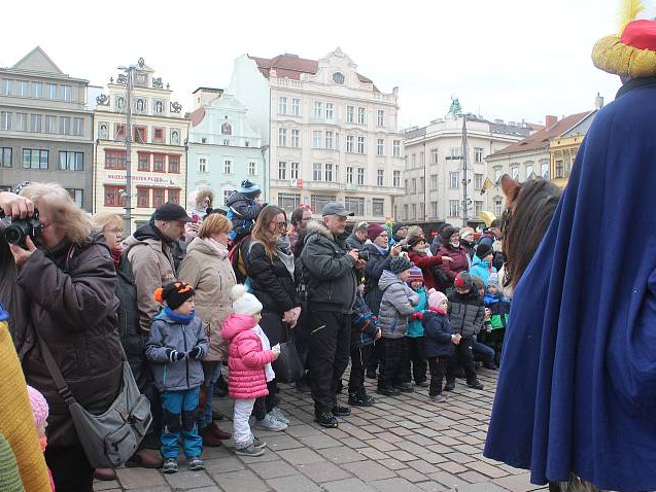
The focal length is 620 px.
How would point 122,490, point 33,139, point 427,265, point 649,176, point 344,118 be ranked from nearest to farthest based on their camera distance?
point 649,176
point 122,490
point 427,265
point 33,139
point 344,118

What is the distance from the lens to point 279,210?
6.14m

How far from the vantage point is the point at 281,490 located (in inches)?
173

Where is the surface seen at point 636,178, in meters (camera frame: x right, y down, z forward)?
(1.09, -0.24, 2.21)

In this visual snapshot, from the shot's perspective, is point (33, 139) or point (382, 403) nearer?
point (382, 403)

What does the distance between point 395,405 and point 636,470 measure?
5.17 meters

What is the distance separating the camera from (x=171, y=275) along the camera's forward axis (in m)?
5.61

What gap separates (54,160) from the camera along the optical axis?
159 ft

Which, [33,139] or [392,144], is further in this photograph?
[392,144]

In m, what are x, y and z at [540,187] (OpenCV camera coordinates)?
(1.10, -0.30, 3.23)

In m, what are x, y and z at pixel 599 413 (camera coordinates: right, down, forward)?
(0.93, 0.57, 2.13)

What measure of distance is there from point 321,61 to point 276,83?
6171mm

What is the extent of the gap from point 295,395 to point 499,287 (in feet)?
11.8

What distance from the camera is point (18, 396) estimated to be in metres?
1.83

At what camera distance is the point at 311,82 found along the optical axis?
191ft

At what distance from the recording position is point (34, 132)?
159 feet

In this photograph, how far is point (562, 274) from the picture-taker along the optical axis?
7.76ft

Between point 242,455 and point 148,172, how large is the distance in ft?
156

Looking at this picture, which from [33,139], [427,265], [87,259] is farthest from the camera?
[33,139]

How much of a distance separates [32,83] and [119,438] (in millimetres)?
52804

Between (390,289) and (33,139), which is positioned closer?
(390,289)

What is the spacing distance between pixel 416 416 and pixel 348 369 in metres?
2.85

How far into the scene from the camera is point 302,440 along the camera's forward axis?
568 cm
